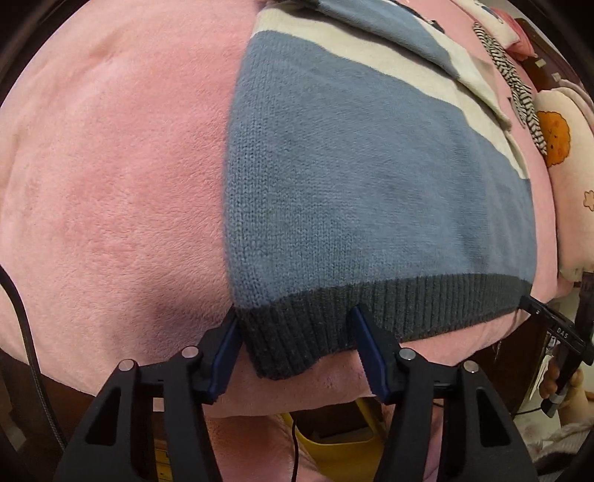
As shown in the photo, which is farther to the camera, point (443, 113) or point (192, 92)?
point (443, 113)

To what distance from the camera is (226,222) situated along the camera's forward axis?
0.103 meters

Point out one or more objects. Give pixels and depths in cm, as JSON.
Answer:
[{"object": "pink bed", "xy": [111, 167], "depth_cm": 8.8}, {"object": "sweater", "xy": [371, 178], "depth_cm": 12.4}]

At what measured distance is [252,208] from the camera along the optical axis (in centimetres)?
10.5

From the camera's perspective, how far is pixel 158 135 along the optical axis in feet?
0.315

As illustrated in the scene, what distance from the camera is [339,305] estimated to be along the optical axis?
0.366 feet

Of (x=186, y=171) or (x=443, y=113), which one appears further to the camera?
(x=443, y=113)

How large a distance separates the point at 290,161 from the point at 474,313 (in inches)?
6.96

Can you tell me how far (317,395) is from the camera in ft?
0.388

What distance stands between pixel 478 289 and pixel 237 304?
0.590ft

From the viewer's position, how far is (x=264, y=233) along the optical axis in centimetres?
10.5

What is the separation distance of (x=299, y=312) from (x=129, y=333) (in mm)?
93

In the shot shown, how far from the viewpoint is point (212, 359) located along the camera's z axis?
7.0cm

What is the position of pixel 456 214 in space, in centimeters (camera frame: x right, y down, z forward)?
(12.0, -2.9, 13.8)

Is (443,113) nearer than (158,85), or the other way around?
(158,85)

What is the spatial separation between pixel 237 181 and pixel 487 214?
19.6 cm

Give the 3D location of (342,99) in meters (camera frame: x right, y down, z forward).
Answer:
(0.031, -0.103, 0.126)

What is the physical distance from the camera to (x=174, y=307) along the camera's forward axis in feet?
0.327
